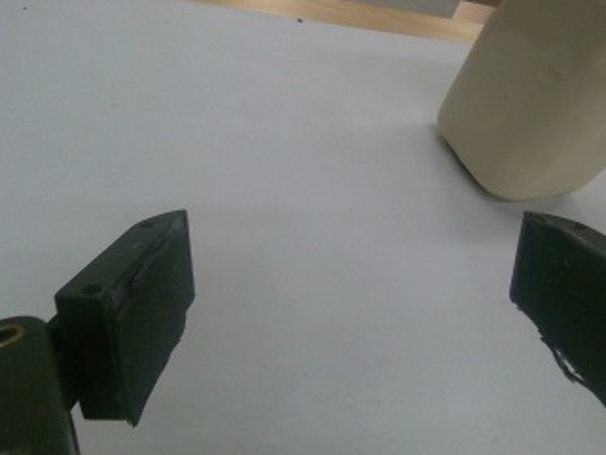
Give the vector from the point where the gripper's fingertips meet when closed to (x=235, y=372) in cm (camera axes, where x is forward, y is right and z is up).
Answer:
(3.4, -3.6, -4.9)

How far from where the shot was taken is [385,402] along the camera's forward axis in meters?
0.150

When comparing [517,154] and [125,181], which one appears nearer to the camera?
[125,181]

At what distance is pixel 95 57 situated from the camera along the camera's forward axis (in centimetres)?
23.9

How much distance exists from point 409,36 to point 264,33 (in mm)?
134

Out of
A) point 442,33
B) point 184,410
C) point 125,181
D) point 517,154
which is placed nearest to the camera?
point 184,410

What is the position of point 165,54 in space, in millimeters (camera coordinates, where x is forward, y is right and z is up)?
(257, -85, 108)

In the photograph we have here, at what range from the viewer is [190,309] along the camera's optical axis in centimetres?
15.7

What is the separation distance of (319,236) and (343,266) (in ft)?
0.062

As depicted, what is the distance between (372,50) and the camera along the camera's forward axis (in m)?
0.322

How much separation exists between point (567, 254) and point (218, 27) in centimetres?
27.8

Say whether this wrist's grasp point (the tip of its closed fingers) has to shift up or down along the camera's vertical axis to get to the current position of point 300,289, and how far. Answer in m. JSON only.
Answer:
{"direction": "down", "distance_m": 0.024}

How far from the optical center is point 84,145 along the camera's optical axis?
19.6cm

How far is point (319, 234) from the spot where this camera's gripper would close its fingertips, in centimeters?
8.3

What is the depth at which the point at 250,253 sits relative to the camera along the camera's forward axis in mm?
179

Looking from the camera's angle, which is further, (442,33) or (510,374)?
(442,33)

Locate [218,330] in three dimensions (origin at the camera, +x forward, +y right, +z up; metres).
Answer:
(0.154, -0.031, -0.039)

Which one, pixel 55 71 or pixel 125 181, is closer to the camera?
pixel 125 181

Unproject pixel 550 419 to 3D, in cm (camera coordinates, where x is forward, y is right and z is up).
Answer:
(16.0, 9.8, -7.6)

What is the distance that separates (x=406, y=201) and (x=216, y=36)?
17.4 cm

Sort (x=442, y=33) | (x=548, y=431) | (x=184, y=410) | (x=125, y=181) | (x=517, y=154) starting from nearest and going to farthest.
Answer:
(x=184, y=410) → (x=548, y=431) → (x=125, y=181) → (x=517, y=154) → (x=442, y=33)

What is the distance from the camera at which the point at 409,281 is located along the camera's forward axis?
0.188 meters

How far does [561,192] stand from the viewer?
250 millimetres

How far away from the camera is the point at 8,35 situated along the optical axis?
0.767 ft

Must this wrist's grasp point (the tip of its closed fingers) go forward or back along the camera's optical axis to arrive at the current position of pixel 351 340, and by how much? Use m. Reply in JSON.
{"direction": "forward", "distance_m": 0.052}

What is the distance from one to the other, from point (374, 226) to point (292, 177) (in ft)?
0.161

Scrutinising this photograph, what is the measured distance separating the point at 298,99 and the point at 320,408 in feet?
0.605
